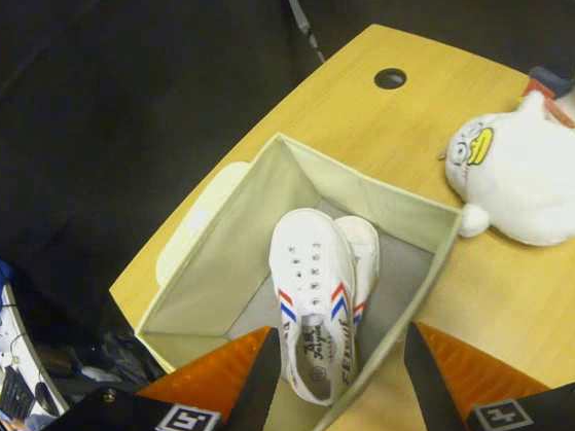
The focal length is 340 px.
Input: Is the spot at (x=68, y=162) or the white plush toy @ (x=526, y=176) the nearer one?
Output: the white plush toy @ (x=526, y=176)
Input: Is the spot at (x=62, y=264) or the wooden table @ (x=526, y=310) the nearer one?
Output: the wooden table @ (x=526, y=310)
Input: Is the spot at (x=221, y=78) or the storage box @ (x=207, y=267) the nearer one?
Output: the storage box @ (x=207, y=267)
